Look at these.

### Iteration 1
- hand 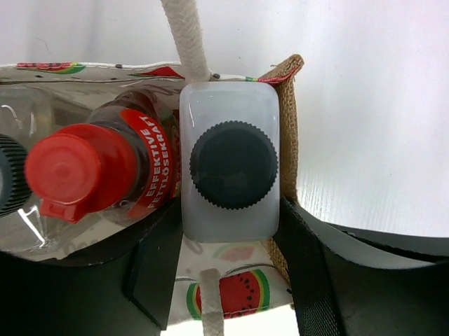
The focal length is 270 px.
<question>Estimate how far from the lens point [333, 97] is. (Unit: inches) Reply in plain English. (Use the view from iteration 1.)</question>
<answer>That's 11.3 inches.</answer>

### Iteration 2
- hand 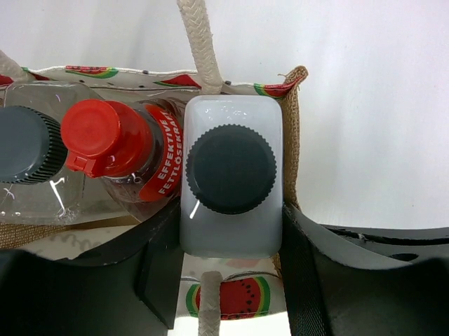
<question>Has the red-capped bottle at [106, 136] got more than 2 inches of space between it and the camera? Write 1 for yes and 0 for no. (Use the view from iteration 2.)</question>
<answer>1</answer>
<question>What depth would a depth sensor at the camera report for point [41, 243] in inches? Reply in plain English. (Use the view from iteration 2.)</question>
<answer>Point [41, 243] sits about 8.0 inches away.</answer>
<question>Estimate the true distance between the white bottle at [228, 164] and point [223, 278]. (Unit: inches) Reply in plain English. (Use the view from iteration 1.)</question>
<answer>Straight line: 3.4 inches.</answer>
